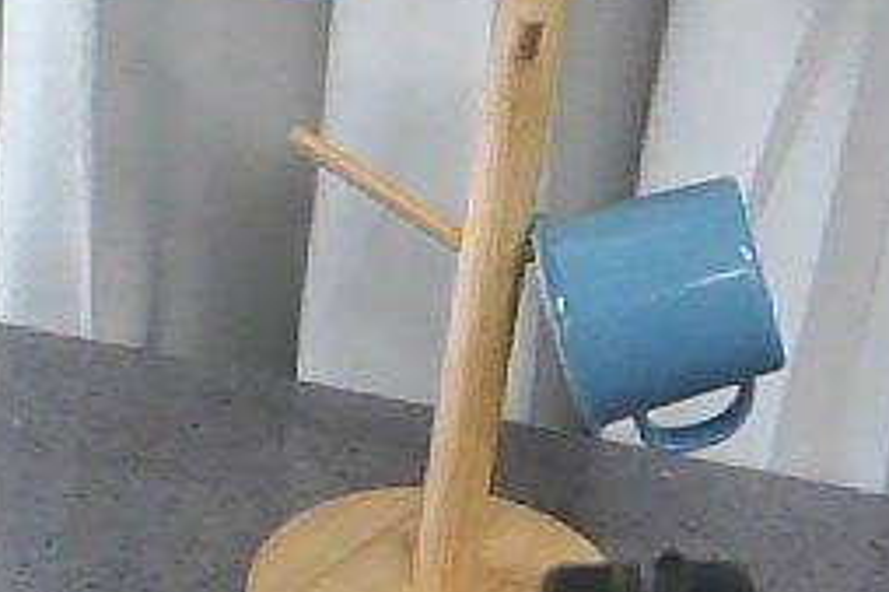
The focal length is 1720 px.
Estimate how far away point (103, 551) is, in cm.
60.0
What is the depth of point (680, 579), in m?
0.108
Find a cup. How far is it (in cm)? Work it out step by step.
Location: (656, 292)
Endpoints: (557, 349), (768, 297)
Span in pixels = sqrt((768 - 557)^2 + (349 - 297)^2) = 217 px
Actual span: about 6.8 cm
Depth = focal length * actual span / span in pixels = 1720 * 6.8 / 217 = 53.9 cm
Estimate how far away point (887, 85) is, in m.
0.666
